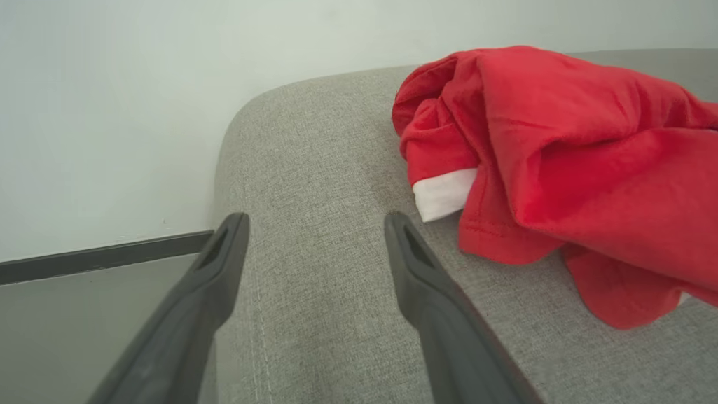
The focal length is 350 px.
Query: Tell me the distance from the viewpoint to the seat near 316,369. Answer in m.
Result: 0.146 meters
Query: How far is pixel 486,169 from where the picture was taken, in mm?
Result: 156 millimeters
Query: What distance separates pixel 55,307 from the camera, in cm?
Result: 49.2 centimeters
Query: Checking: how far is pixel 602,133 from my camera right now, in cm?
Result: 12.8 centimeters
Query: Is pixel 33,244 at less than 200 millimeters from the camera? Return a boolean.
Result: false
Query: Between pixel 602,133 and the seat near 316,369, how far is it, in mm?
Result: 144 millimeters
